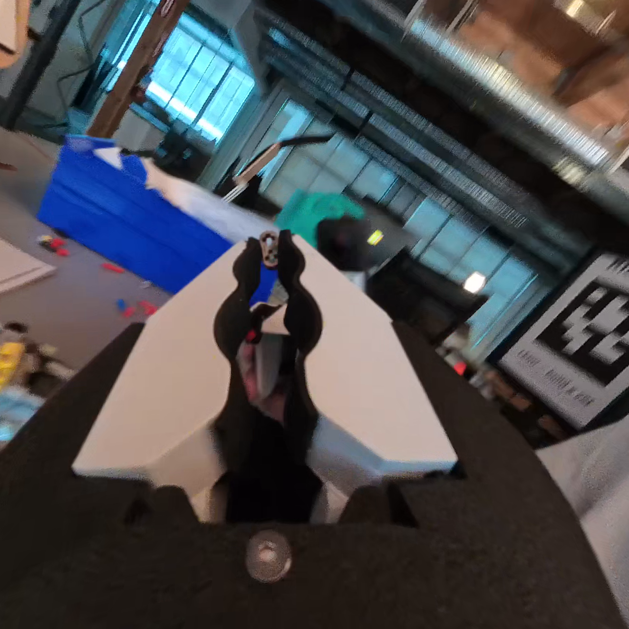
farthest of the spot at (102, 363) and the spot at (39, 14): The spot at (39, 14).
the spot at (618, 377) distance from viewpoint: 0.63 metres.
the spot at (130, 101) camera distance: 3.80 metres.
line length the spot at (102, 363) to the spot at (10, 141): 0.72 metres.
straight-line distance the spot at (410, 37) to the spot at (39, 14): 3.94 metres.
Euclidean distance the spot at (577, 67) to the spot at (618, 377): 4.24 metres.
